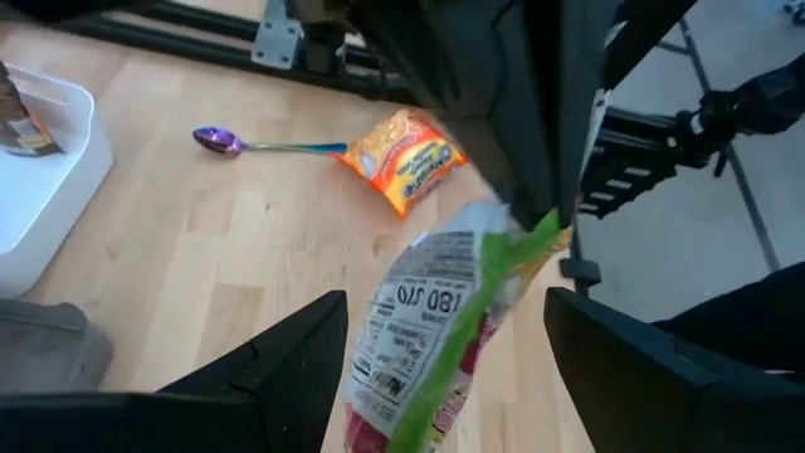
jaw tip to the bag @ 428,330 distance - 1 cm
